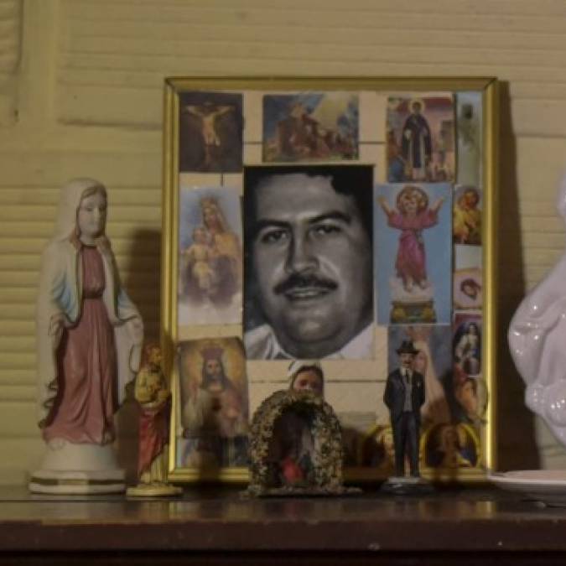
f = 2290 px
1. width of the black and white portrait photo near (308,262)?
0.10 m.
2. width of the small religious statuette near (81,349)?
0.07 m.
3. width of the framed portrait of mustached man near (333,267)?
0.25 m.
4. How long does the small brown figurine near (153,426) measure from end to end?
0.11 m.
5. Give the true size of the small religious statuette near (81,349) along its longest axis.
0.23 m.
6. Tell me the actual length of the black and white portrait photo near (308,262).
0.15 m.
